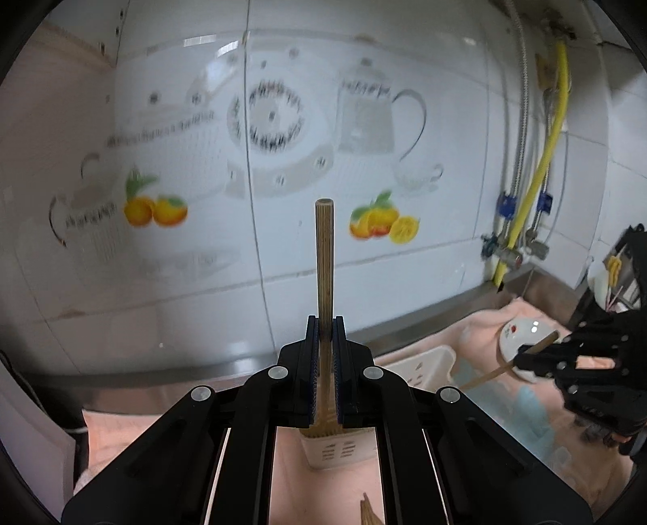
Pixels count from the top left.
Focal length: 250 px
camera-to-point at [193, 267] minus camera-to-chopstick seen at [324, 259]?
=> about 12.1 centimetres
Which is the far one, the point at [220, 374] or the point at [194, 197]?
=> the point at [220, 374]
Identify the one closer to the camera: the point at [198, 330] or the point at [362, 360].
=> the point at [362, 360]
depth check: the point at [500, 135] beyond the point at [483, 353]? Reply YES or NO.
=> NO
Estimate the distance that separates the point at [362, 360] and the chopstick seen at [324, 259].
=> about 4.3 centimetres
